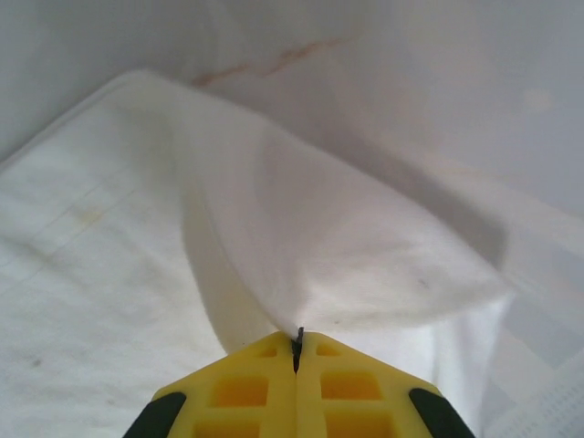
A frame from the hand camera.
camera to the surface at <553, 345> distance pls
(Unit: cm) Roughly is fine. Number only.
23
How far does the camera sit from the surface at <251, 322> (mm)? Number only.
118
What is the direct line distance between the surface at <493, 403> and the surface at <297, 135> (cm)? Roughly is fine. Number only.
24
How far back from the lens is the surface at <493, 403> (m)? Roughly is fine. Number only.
0.24
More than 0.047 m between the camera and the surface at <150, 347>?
Yes
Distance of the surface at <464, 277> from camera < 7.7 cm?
No
